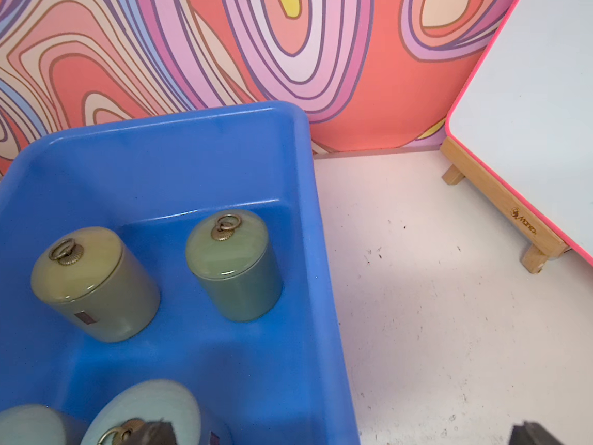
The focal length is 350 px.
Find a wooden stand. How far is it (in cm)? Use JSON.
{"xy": [548, 247], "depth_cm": 36.7}
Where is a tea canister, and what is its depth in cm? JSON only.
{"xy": [91, 279], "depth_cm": 31.6}
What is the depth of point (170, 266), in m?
0.43
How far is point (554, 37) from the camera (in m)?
0.38
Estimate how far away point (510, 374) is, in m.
0.34
